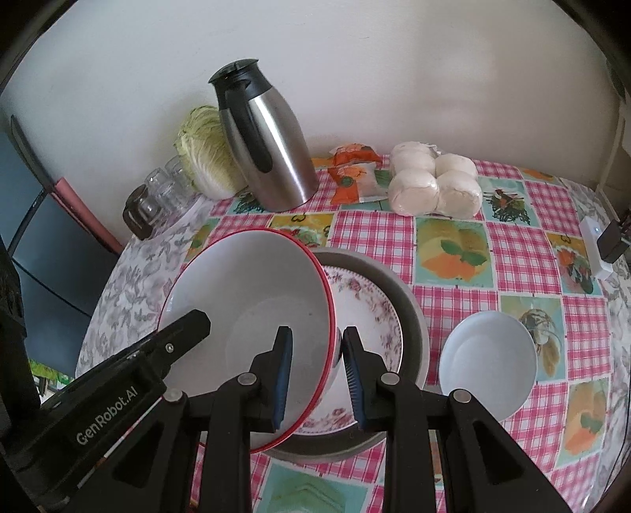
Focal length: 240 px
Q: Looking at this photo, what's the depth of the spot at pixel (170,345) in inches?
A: 4.2 inches
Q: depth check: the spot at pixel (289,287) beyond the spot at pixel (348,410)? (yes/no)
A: No
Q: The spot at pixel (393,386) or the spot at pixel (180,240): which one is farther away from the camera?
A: The spot at pixel (180,240)
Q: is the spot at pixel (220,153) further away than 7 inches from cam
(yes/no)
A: Yes
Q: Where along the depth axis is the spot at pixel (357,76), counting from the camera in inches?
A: 13.6 inches
